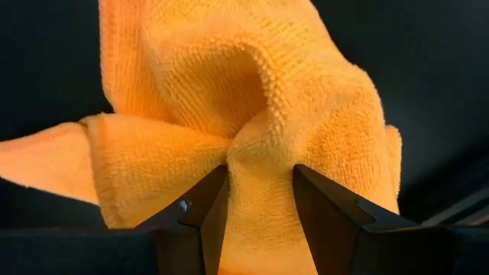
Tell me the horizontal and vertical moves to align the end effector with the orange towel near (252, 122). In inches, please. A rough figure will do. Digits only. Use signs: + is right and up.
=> (0, 1)
